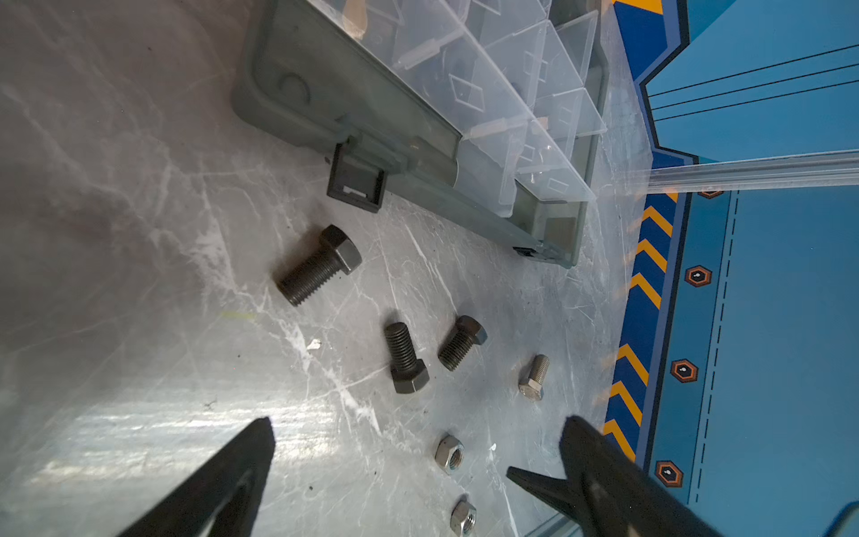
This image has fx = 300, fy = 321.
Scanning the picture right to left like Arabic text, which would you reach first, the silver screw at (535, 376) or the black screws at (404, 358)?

The silver screw.

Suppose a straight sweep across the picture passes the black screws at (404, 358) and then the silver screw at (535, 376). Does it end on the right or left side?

Right.

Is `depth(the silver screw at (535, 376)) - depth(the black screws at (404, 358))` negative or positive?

Positive.

